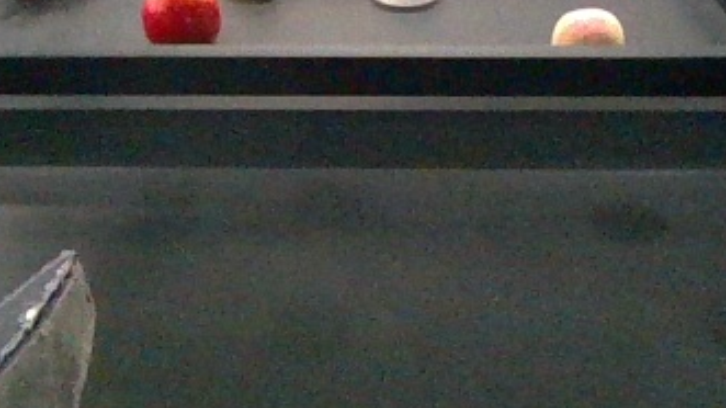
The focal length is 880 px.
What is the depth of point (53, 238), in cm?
77.2
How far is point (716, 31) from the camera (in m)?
1.058
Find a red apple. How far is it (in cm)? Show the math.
Location: (183, 7)
Edges: (143, 9), (220, 9)
Span in the image = 220 - 143 = 77 px
Real span ≈ 8.9 cm
Depth = focal length * real span / span in the image = 880 * 8.9 / 77 = 101.7 cm
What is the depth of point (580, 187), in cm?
81.1
